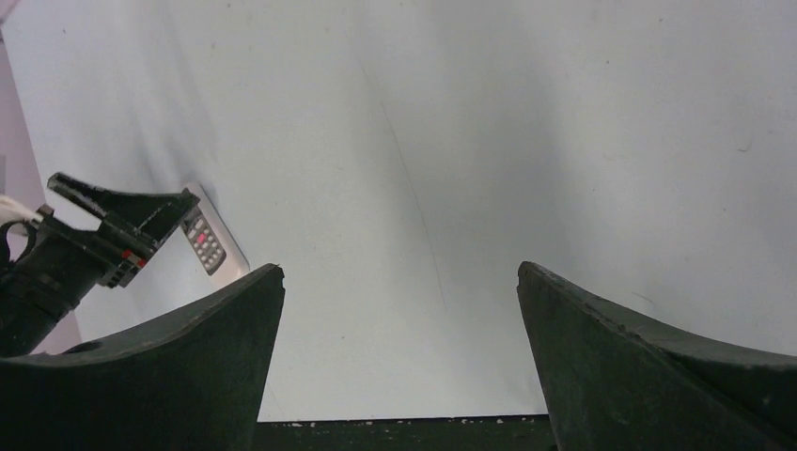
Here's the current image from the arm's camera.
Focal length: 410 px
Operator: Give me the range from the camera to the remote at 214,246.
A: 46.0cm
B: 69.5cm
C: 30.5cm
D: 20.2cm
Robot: A
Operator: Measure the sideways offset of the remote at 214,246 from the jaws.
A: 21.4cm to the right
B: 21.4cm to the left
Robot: B
